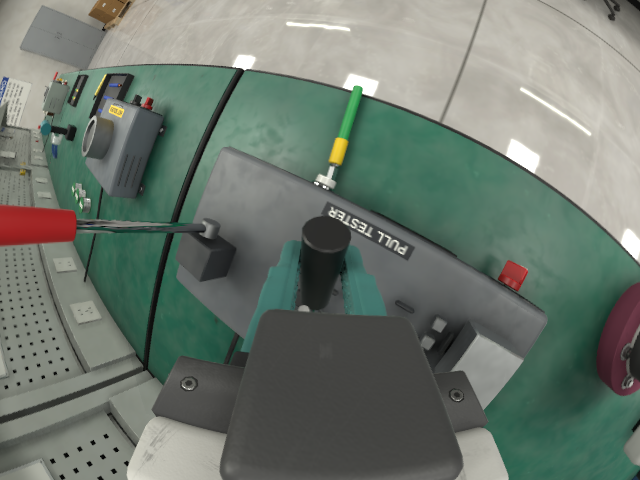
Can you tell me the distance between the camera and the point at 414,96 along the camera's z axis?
99.4 centimetres

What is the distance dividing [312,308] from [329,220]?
0.069 m

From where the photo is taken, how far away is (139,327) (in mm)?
504

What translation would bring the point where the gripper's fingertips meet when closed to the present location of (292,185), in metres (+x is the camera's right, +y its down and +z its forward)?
(-0.029, -0.065, 0.090)

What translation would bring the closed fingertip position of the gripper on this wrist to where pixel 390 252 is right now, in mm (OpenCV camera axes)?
(63, 2, 57)

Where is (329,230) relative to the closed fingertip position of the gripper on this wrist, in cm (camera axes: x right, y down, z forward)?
(0.4, -1.4, -3.6)

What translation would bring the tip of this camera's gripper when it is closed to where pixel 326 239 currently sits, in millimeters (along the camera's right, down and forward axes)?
(2, -10, -40)

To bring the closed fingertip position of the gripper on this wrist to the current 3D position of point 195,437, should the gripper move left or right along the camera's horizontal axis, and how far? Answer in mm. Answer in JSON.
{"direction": "left", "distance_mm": 26}

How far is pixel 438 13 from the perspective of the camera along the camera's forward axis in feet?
2.967

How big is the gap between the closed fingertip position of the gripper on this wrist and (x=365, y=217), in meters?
0.083

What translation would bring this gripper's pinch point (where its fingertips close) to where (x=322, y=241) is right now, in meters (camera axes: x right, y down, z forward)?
(0.000, -0.009, -0.042)

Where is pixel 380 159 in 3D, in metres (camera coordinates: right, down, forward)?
(0.076, -0.101, 0.304)

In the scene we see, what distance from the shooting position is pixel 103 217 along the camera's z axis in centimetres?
57.0

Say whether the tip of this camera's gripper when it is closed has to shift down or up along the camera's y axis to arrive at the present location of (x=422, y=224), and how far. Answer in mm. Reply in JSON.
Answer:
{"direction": "up", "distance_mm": 28}

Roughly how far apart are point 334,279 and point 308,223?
0.038 meters

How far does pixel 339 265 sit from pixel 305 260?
19 millimetres

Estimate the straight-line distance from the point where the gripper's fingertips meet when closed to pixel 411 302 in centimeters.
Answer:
10.8

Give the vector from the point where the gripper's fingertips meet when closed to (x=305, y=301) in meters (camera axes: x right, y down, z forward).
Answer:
(-0.011, 0.032, 0.003)

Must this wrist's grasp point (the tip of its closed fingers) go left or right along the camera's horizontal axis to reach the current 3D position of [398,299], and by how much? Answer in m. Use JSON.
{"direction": "right", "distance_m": 0.071}

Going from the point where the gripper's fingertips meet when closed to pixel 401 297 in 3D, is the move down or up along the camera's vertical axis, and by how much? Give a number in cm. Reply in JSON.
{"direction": "down", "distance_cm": 4.3}
